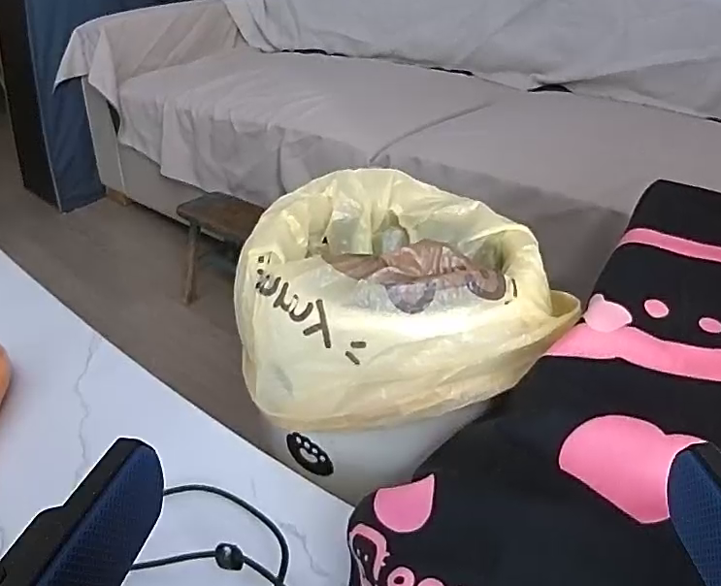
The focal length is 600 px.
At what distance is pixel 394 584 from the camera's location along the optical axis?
0.854 ft

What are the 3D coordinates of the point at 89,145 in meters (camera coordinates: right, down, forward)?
(-0.952, -0.501, 1.884)

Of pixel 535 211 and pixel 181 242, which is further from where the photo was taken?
pixel 181 242

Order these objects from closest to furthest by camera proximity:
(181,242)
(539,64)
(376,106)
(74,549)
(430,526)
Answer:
(74,549)
(430,526)
(376,106)
(539,64)
(181,242)

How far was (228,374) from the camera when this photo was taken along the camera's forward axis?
1.184 m

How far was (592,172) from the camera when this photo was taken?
2.880 ft

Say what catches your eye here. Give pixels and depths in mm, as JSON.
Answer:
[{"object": "yellow plastic bag", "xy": [383, 311], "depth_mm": 382}, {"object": "white marble worktop", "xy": [105, 380], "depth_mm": 523}]

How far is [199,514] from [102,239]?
1530 millimetres

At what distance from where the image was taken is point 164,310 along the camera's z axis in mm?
1384

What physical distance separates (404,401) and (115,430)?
0.825 ft

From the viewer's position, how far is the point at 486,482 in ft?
0.920

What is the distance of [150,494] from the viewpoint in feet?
0.335

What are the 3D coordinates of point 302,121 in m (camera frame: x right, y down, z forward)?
(-0.121, -0.344, 1.170)

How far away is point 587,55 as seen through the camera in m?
1.269

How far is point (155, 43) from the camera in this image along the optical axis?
169.7 centimetres

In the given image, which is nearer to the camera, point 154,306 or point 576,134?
point 576,134

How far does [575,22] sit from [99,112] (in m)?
1.442

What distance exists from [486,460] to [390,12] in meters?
1.577
